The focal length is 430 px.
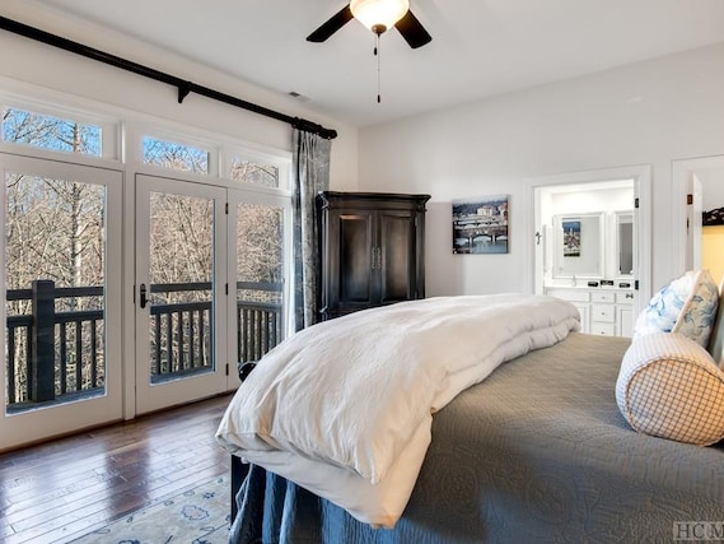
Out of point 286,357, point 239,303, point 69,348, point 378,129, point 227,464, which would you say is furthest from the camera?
point 378,129

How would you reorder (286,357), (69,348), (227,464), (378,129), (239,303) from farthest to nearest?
(378,129) → (239,303) → (69,348) → (227,464) → (286,357)

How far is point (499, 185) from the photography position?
14.1ft

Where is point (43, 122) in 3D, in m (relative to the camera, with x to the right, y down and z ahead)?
(-2.16, -1.01, 2.83)

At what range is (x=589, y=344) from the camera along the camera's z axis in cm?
207

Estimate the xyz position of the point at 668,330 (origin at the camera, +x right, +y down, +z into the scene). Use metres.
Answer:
(1.08, 0.21, 1.53)

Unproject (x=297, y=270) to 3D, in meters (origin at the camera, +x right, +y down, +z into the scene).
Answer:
(-0.68, -0.01, 4.40)

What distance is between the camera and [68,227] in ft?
9.74

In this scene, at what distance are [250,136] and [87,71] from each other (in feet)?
4.58

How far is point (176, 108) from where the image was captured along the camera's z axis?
137 inches

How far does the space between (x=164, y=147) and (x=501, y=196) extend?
3137 millimetres

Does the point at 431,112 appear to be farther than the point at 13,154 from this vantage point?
Yes

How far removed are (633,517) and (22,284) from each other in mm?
3391

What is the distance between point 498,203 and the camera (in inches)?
169

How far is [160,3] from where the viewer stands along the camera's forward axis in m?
2.71

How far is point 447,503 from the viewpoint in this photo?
1141mm

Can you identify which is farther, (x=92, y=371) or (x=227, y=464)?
(x=92, y=371)

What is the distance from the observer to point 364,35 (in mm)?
3099

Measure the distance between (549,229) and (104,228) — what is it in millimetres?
4840

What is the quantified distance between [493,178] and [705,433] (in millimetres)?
3669

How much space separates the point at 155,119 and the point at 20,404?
7.39 ft

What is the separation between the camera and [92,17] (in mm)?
2856
